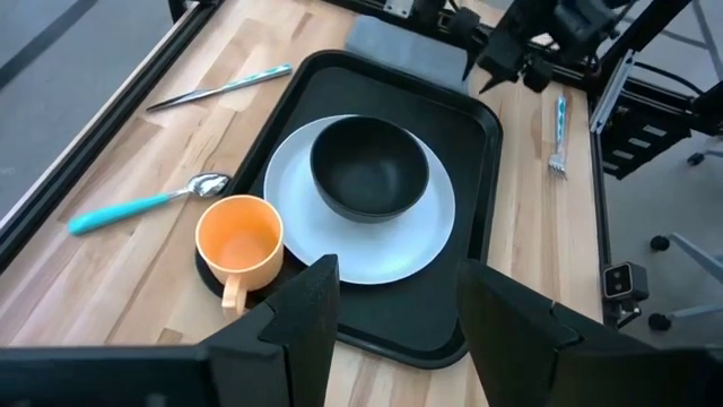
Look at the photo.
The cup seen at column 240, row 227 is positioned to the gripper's left.
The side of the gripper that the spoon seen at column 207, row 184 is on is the left.
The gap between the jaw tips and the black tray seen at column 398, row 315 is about 36.8 cm.
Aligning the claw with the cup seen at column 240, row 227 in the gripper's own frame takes 16.0 cm to the left and 11.7 cm down.
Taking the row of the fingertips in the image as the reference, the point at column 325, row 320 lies below it.
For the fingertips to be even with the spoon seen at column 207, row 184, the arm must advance 36.4 cm.
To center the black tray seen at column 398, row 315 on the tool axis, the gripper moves 3.1 cm to the right and 22.8 cm down.
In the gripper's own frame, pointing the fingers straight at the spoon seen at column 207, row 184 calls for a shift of 21.8 cm to the left and 8.0 cm down.
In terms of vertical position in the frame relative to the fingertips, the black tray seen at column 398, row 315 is further down.
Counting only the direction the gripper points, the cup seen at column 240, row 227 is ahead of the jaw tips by 30.6 cm.
